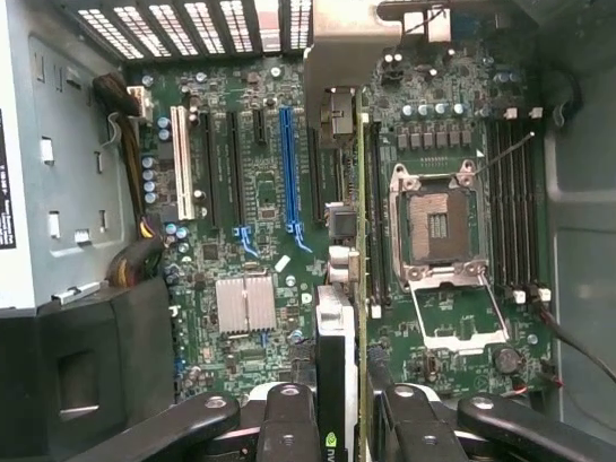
> Which is nearer to the camera, would you say: point <87, 11> or point <40, 278>?
Point <40, 278> is nearer.
> From point <40, 278>, how far is point <87, 11>? No need to be exact.
Just about 6 in.
> what is distance of point <393, 223> to the camera
No need to be exact.
I'd estimate 14 in.
> Estimate depth: point <132, 107>. No need to be exact.
Somewhere near 12 in.
